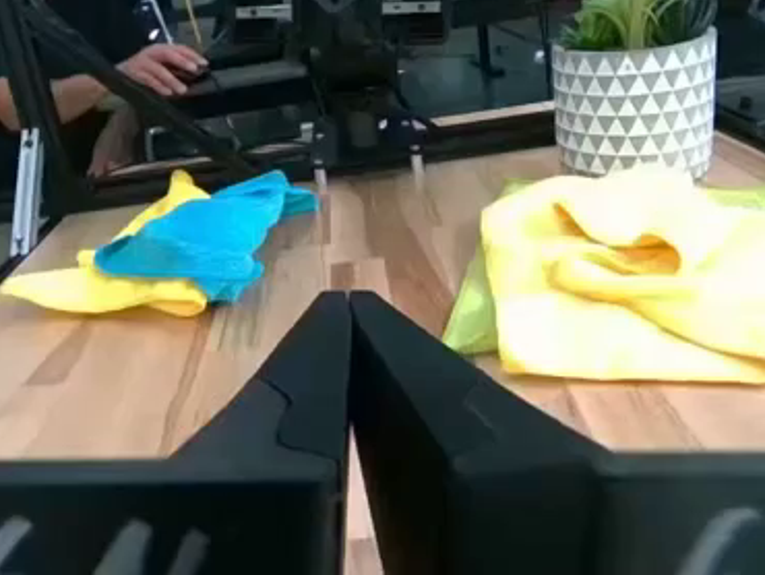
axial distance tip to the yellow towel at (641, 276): 0.282 meters
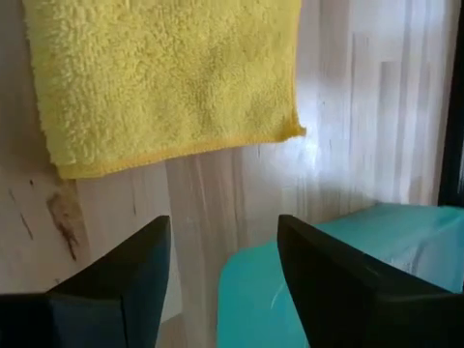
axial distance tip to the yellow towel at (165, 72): 0.050 meters
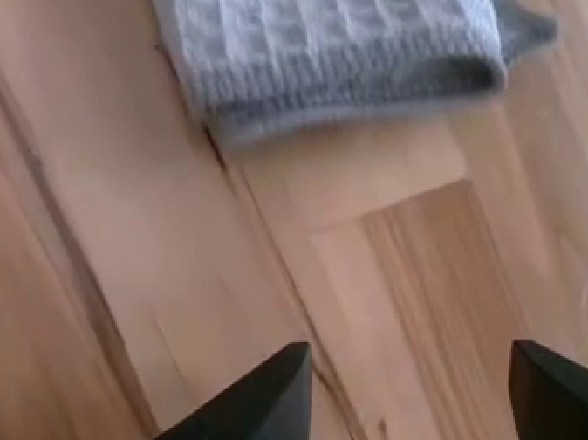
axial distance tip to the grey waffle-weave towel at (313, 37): 0.034 meters
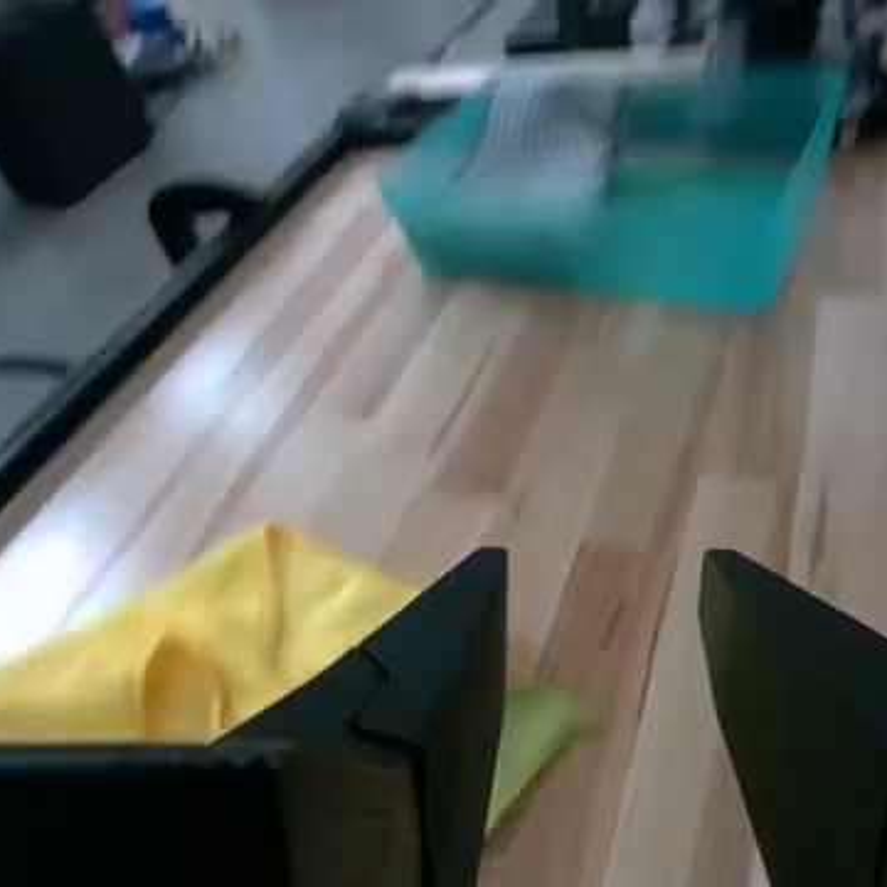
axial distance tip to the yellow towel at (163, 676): 0.150 meters
